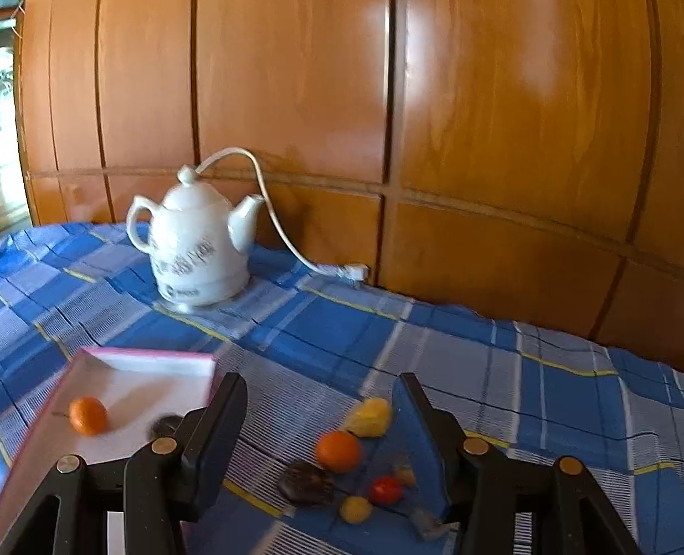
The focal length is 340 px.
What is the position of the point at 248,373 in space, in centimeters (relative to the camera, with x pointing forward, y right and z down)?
(36.3, -10.5, 10.8)

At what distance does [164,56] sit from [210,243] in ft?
1.52

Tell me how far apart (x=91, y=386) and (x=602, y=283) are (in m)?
0.71

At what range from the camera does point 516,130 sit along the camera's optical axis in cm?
38.4

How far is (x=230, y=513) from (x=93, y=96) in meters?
0.99

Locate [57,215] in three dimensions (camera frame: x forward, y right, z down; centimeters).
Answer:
(96.0, -108.8, -25.4)

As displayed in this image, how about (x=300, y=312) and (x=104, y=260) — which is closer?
(x=300, y=312)

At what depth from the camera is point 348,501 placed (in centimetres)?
22.8

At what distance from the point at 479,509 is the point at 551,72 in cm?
48.6

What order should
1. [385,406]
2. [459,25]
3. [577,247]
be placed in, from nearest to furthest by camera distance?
1. [385,406]
2. [459,25]
3. [577,247]

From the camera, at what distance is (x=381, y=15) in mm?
374

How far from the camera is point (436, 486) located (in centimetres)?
7.0

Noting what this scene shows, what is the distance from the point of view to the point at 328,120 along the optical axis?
481 mm

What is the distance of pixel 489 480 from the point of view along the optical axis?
6.3 centimetres

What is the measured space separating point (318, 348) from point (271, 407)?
107 millimetres

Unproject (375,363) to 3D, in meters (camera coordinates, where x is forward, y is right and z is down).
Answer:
(0.396, 0.040, 0.102)

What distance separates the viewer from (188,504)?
0.06 m

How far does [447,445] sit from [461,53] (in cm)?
46.6

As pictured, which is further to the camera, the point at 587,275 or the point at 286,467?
the point at 587,275

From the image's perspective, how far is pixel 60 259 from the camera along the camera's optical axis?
1.977ft

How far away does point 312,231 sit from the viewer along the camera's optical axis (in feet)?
1.90

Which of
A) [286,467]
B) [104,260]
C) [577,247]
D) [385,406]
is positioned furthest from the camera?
[104,260]

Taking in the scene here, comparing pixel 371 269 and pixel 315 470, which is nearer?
pixel 315 470
